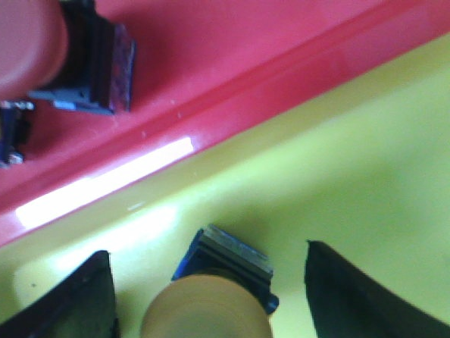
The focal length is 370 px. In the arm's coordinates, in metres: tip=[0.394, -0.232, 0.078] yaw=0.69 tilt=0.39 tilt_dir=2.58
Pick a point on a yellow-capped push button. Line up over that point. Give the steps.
Yellow-capped push button: pixel (209, 337)
Spot straight below the gripper: (214, 275)
Gap right in the picture ≈ 0.000 m
Gap up in the picture ≈ -0.012 m
Picture right, in the arm's axes = (cos(yaw), sin(yaw)) = (cos(0.69), sin(0.69)) = (0.771, 0.637)
Picture up, in the arm's axes = (-sin(yaw), cos(yaw)) = (-0.637, 0.771)
Move = gap right × picture right + gap up × picture up = 0.000 × (0.771, 0.637) + (-0.012) × (-0.637, 0.771) = (0.008, -0.009) m
Goal = tip + move = (0.394, -0.232) + (0.008, -0.009) = (0.402, -0.241) m
Distance to move = √(0.008² + (-0.009)²) = 0.012 m
Lined up before moving (within 0.02 m)? 0.012 < 0.02, so yes
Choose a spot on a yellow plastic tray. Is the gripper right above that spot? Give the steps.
Yellow plastic tray: pixel (360, 167)
Spot straight below the gripper: (214, 275)
Gap right in the picture ≈ 0.059 m
Gap up in the picture ≈ 0.033 m
Picture right, in the arm's axes = (cos(yaw), sin(yaw)) = (cos(0.69), sin(0.69)) = (0.771, 0.637)
Picture up, in the arm's axes = (-sin(yaw), cos(yaw)) = (-0.637, 0.771)
Move = gap right × picture right + gap up × picture up = 0.059 × (0.771, 0.637) + 0.033 × (-0.637, 0.771) = (0.024, 0.063) m
Goal = tip + move = (0.394, -0.232) + (0.024, 0.063) = (0.418, -0.169) m
Distance to move = √(0.024² + 0.063²) = 0.067 m
Lined up (within 0.02 m)? 0.067 ≥ 0.02, so no
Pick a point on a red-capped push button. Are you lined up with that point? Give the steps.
Red-capped push button: pixel (10, 42)
Spot straight below the gripper: (214, 275)
Gap right in the picture ≈ -0.049 m
Gap up in the picture ≈ 0.068 m
Picture right, in the arm's axes = (cos(yaw), sin(yaw)) = (cos(0.69), sin(0.69)) = (0.771, 0.637)
Picture up, in the arm's axes = (-sin(yaw), cos(yaw)) = (-0.637, 0.771)
Move = gap right × picture right + gap up × picture up = -0.049 × (0.771, 0.637) + 0.068 × (-0.637, 0.771) = (-0.081, 0.021) m
Goal = tip + move = (0.394, -0.232) + (-0.081, 0.021) = (0.313, -0.211) m
Distance to move = √((-0.081)² + 0.021²) = 0.084 m
Lined up (within 0.02 m)? 0.084 ≥ 0.02, so no
